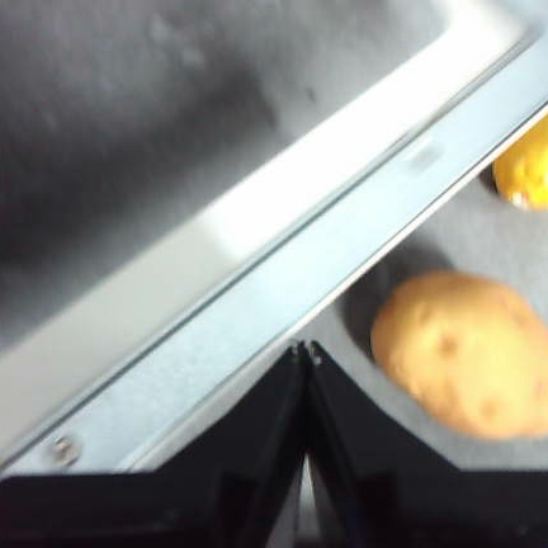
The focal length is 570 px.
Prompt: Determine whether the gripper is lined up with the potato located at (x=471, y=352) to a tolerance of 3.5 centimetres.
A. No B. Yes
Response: A

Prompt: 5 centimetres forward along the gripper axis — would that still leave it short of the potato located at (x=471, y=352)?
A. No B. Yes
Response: B

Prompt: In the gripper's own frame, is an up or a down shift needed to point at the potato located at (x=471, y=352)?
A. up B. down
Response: B

